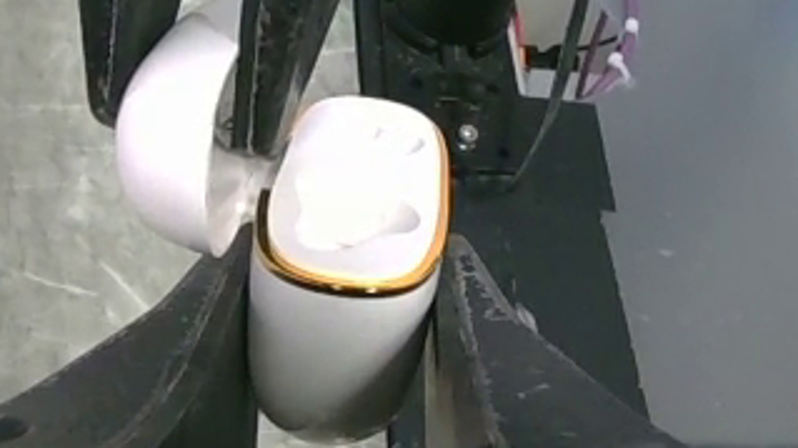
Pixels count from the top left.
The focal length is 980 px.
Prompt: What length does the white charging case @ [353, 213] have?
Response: That's around 4.4 centimetres.

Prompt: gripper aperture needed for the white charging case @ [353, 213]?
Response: Somewhere near 2.1 centimetres.

